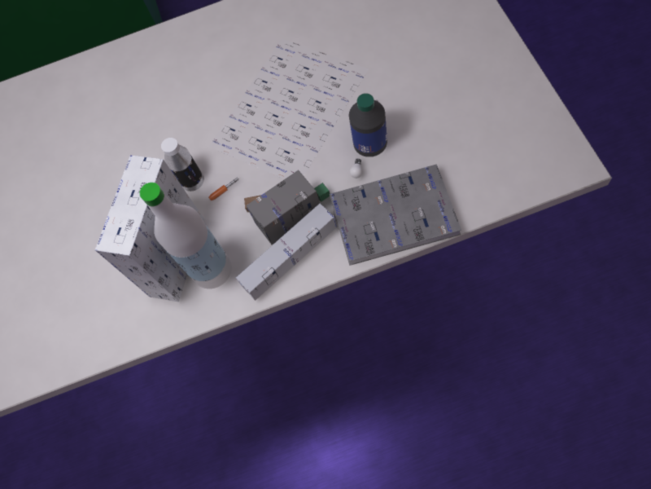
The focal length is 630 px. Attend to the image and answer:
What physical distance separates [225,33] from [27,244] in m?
0.606

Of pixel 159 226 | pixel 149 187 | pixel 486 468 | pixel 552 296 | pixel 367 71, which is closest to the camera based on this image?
pixel 149 187

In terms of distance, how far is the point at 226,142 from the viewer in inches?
50.16

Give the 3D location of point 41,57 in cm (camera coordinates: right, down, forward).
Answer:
(-102.9, -67.8, 230.0)

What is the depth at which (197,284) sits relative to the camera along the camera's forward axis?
114.5cm

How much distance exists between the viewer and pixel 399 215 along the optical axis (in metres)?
1.138

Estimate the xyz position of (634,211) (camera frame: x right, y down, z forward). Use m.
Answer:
(0.997, -0.106, 2.046)

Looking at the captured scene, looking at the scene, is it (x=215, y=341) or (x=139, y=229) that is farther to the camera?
(x=215, y=341)

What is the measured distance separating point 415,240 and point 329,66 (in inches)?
17.38

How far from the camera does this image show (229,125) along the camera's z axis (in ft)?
4.230

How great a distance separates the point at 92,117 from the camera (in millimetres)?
1343

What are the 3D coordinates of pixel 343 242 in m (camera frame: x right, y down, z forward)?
(0.033, -0.004, 1.131)

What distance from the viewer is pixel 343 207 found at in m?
1.159

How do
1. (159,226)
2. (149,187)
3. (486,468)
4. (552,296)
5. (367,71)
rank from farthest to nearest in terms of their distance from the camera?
1. (552,296)
2. (486,468)
3. (367,71)
4. (159,226)
5. (149,187)

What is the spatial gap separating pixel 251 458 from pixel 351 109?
1184 millimetres

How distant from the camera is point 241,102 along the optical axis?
130.9 centimetres

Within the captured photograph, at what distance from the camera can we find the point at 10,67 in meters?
2.291

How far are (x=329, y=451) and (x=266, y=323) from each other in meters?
0.445

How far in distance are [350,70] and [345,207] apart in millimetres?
326

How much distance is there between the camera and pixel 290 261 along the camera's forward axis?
1.123 meters

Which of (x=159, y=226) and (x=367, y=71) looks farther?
(x=367, y=71)

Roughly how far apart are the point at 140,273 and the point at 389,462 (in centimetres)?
111.0
